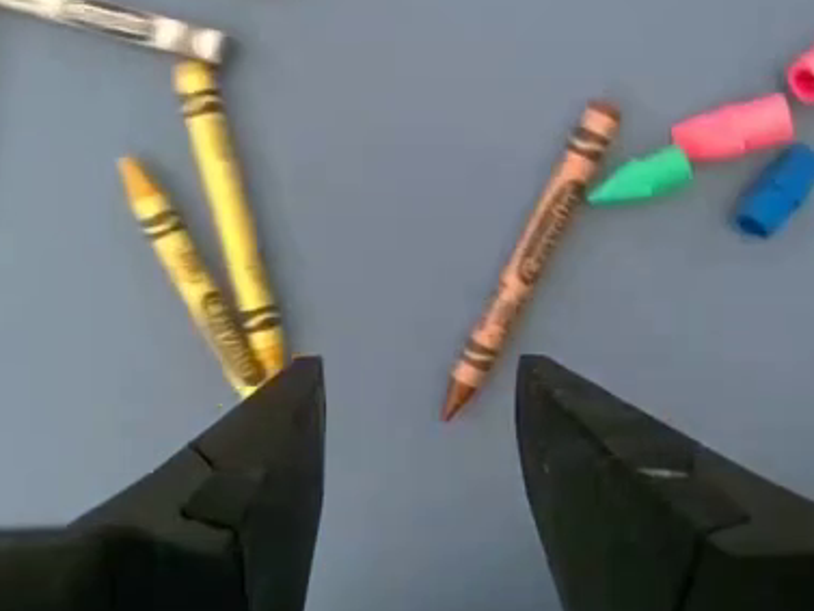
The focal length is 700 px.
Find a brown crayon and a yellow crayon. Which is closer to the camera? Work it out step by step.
Brown crayon: pixel (599, 130), depth ≈ 17.2 cm
Yellow crayon: pixel (147, 199), depth ≈ 19.3 cm
Compare the depths: 17.2 < 19.3
Closer to the camera: brown crayon
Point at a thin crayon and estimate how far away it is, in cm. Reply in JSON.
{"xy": [147, 29], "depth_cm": 18.5}
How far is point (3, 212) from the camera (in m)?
0.208
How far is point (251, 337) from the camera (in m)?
0.194
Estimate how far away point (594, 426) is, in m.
0.077
